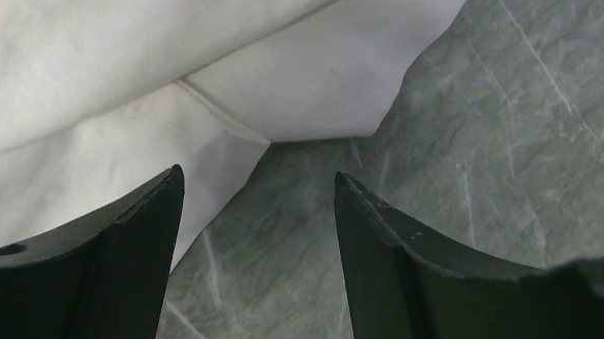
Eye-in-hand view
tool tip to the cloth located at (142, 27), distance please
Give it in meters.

Around 0.067 m, I'd say.

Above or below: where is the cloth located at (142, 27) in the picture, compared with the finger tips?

The cloth located at (142, 27) appears above the finger tips in the picture.

